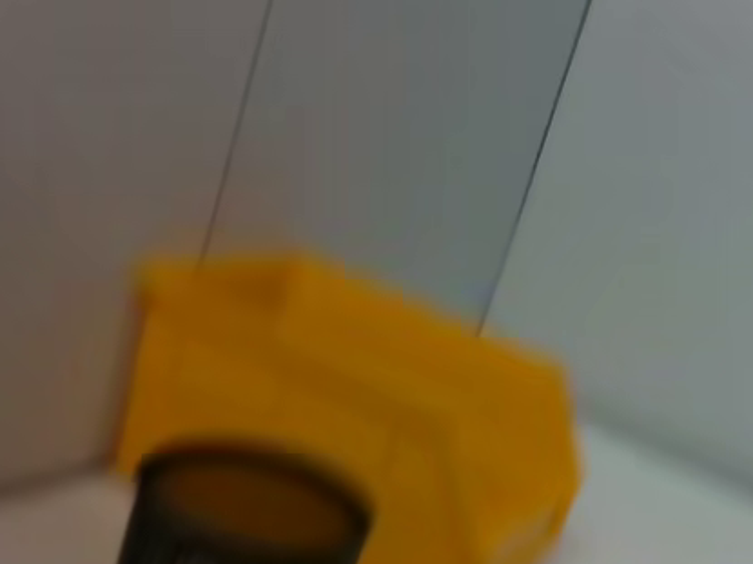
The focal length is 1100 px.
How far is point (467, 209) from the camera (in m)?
0.831
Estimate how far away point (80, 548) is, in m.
0.497
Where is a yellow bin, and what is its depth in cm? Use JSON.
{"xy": [287, 352], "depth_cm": 50.6}
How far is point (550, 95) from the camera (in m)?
0.883
